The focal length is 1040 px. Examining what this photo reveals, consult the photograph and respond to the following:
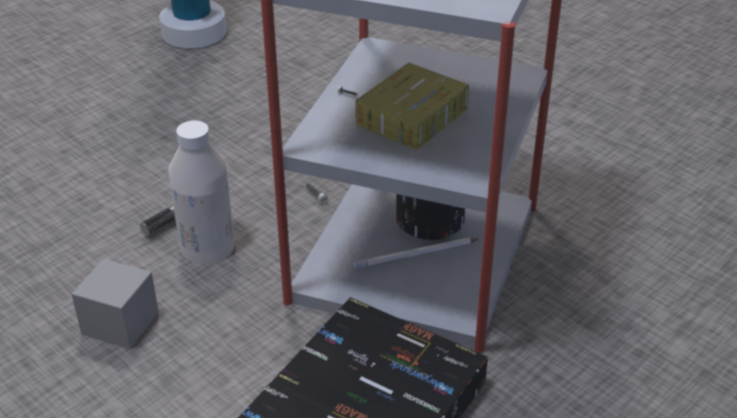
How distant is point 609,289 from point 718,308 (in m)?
0.10

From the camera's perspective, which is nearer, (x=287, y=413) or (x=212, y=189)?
(x=287, y=413)

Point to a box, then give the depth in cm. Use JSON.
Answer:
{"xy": [411, 105], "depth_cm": 91.8}

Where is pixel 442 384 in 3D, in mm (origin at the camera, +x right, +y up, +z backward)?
(63, -150, -888)

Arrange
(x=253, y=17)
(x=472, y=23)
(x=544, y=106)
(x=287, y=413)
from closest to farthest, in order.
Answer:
(x=472, y=23) < (x=287, y=413) < (x=544, y=106) < (x=253, y=17)

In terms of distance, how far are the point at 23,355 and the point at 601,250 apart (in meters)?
0.58

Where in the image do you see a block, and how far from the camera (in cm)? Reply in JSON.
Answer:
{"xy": [116, 303], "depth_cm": 94.0}

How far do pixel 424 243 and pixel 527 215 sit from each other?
125mm

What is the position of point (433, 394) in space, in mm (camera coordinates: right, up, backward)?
(55, -157, -880)

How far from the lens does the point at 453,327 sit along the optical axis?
3.172ft

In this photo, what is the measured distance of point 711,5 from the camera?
150.1 centimetres

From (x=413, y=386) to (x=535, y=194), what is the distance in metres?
0.32

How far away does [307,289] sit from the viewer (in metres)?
1.01

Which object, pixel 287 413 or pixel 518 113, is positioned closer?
pixel 287 413

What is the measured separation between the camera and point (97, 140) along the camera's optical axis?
1.24 metres

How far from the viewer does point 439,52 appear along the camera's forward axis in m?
1.04

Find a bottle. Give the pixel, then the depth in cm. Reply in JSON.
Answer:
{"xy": [201, 196], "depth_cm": 100.9}

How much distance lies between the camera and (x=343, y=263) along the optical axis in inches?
40.88

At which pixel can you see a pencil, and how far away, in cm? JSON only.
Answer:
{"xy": [413, 252], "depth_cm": 104.2}

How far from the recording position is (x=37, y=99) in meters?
1.31

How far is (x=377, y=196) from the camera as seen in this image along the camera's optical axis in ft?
3.69
